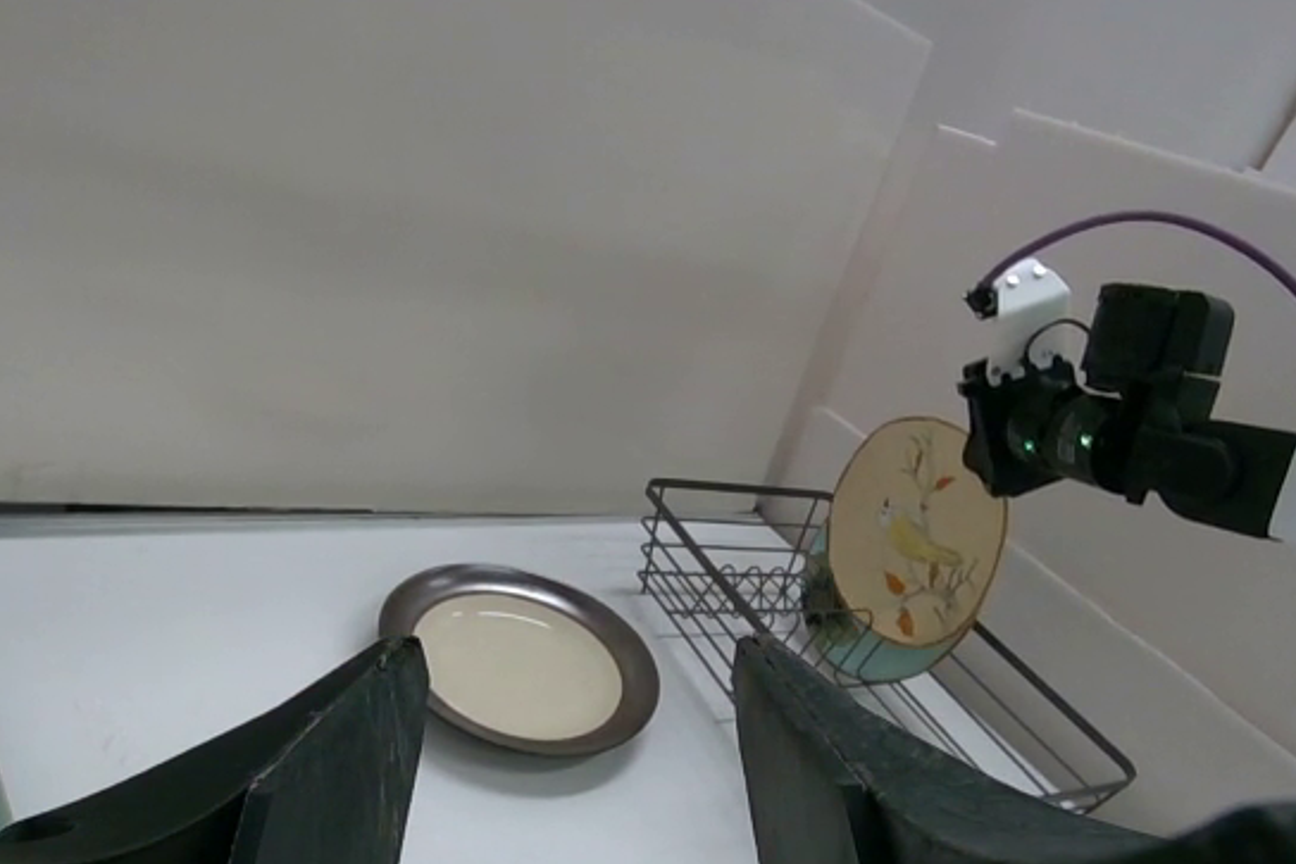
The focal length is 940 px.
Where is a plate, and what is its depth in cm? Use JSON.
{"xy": [539, 667], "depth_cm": 73.2}
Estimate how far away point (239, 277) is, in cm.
70.0
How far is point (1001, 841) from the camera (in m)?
0.066
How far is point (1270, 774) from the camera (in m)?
0.757
